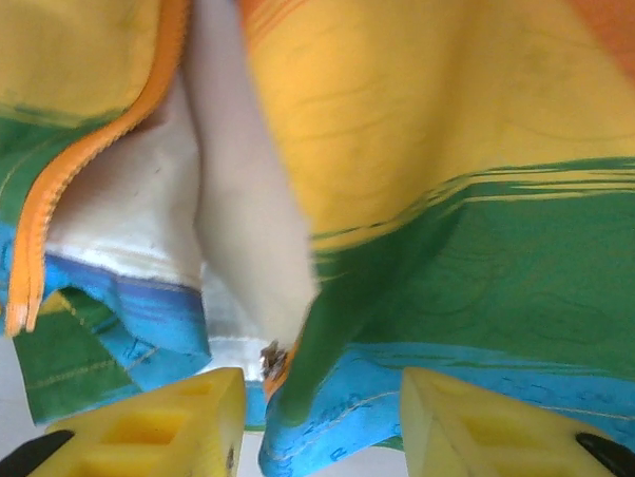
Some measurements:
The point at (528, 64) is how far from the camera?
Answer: Around 11.0 cm.
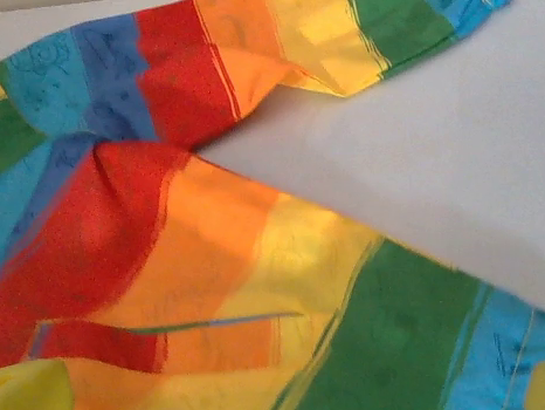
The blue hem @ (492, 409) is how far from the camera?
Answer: Around 16.7 cm.
